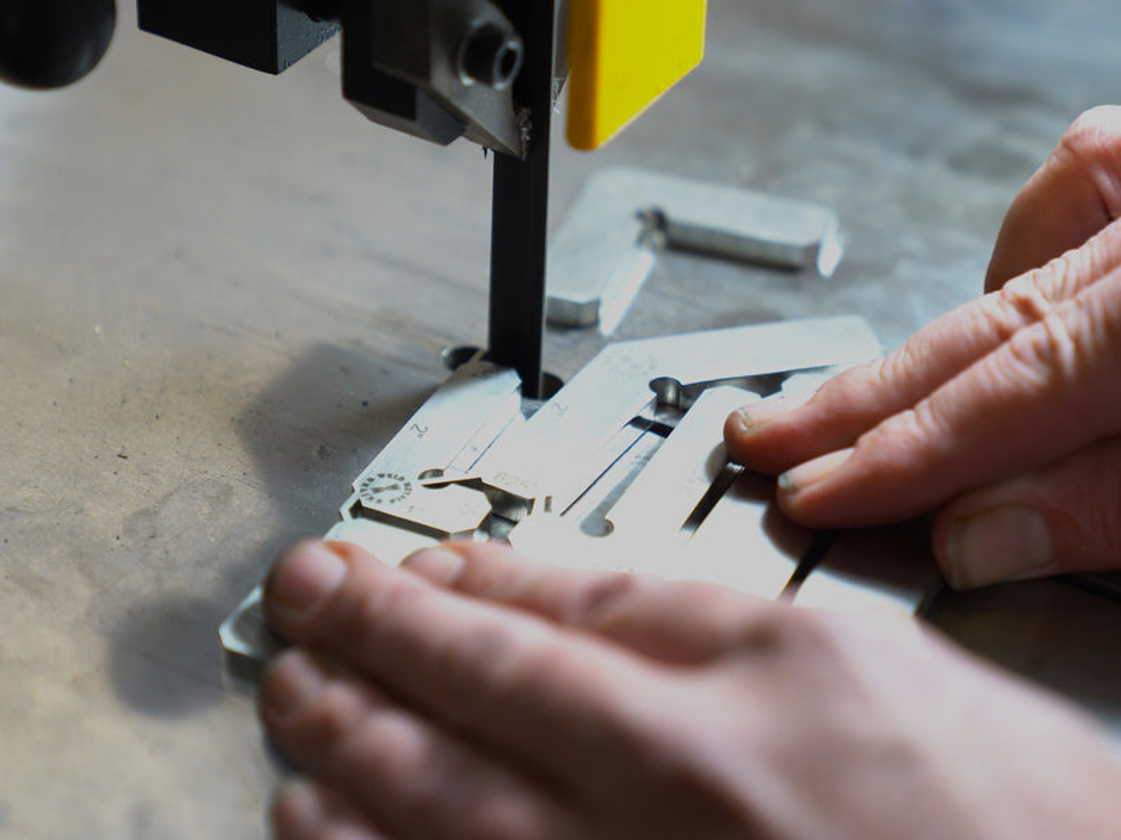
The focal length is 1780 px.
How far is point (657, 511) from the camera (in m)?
0.29
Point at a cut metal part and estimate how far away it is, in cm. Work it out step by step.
Pixel: (620, 475)
Edge pixels: (227, 620), (928, 559)
Apparent size = sqrt((928 - 227)**2 + (620 - 559)**2) = 704 px
Real size ~ 11.7 cm
Depth = focal length * real size / apparent size = 1780 * 11.7 / 704 = 29.6 cm
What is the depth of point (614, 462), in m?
0.30
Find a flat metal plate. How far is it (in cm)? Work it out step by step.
Pixel: (671, 223)
Edge pixels: (551, 256), (834, 214)
Apparent size = sqrt((834 - 551)**2 + (256 - 214)**2) = 286 px
Real size ~ 6.2 cm
Depth = focal length * real size / apparent size = 1780 * 6.2 / 286 = 38.6 cm
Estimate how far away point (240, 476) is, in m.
0.31
